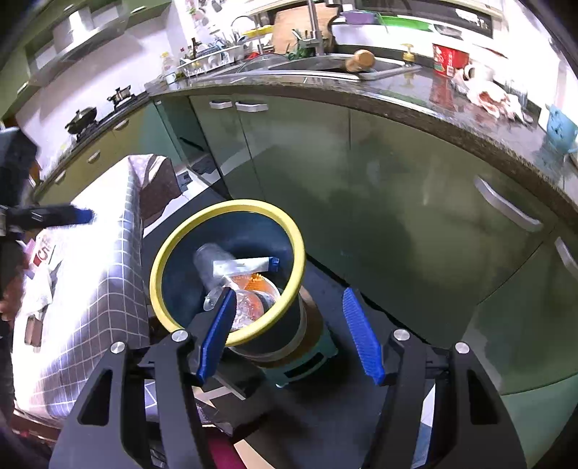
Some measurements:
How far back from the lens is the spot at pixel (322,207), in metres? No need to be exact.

The camera is separated from the spot at pixel (322,207) by 0.62 metres.

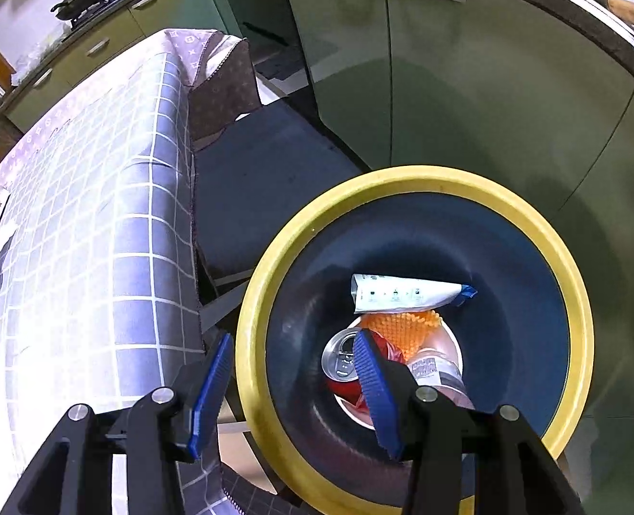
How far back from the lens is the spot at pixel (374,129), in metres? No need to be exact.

The camera is separated from the spot at pixel (374,129) by 0.73 metres.

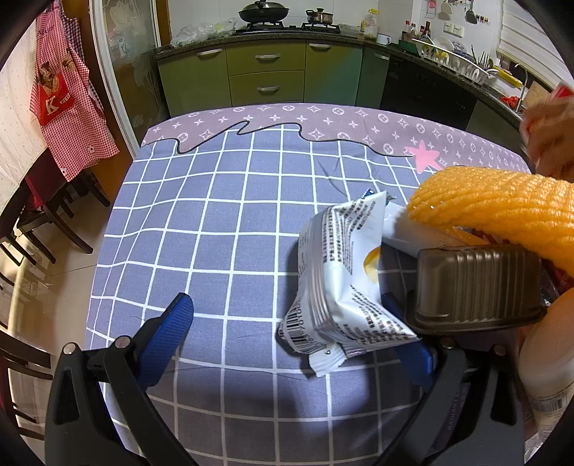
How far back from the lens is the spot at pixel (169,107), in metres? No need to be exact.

The camera is separated from the spot at pixel (169,107) by 1.05 metres.

